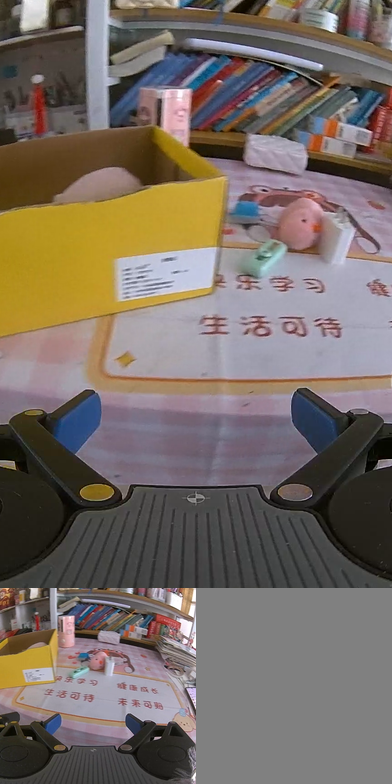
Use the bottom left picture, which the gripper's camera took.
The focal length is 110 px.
depth check: pixel (146, 620) beyond the pink checked cloth at pixel (96, 693)? Format: JSON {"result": true}
Any idea how far pixel (96, 628) is from the pink checked cloth at pixel (96, 693), in centimetres? Format: JSON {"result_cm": 57.1}
What depth does the camera see pixel (124, 715) at, in centimetres? Format: JSON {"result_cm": 25.1}
Which one's further back, pixel (96, 628) or pixel (131, 676)? Format: JSON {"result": "pixel (96, 628)"}
Looking at this photo, what's the depth of pixel (138, 636), in centimetres? Format: JSON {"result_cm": 63.2}
What's the depth to pixel (157, 652), in centimetres? Format: JSON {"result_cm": 61.7}
